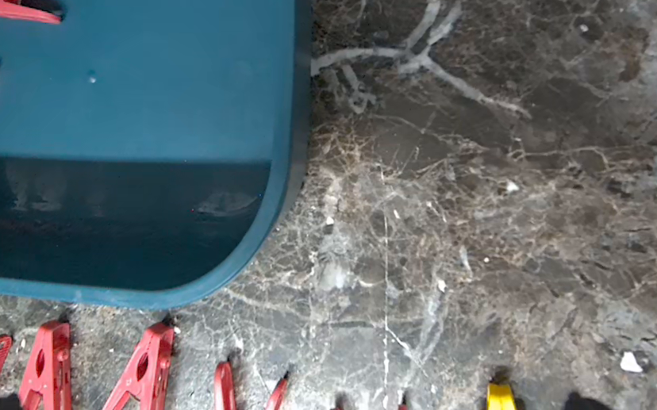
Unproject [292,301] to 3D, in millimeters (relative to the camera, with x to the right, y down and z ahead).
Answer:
(-16, 37, 236)

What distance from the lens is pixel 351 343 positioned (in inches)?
9.13

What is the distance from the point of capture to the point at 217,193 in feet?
0.777

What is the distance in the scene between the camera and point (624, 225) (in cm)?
20.7

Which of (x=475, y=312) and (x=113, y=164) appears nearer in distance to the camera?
(x=475, y=312)

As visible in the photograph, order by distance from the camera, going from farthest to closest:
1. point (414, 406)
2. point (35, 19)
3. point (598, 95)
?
point (35, 19) → point (414, 406) → point (598, 95)

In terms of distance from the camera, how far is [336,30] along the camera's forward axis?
224 mm

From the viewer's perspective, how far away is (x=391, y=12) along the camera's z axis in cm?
21.9

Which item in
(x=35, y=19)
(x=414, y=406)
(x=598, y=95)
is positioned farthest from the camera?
(x=35, y=19)

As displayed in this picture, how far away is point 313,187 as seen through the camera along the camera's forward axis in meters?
0.231

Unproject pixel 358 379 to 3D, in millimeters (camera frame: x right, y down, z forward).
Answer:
(11, 64, 232)

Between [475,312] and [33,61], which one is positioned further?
[33,61]

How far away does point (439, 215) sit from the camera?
0.723 feet

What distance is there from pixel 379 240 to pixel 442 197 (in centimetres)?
3.0

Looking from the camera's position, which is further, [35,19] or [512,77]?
[35,19]

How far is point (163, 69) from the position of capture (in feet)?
0.784

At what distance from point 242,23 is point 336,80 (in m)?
0.049

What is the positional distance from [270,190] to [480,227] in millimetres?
93

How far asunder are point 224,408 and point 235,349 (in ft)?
0.071

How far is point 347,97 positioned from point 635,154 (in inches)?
4.27

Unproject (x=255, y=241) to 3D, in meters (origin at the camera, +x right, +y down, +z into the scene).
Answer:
(-0.023, 0.010, 0.169)

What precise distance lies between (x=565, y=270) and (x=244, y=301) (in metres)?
0.129

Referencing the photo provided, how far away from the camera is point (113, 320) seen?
0.840ft
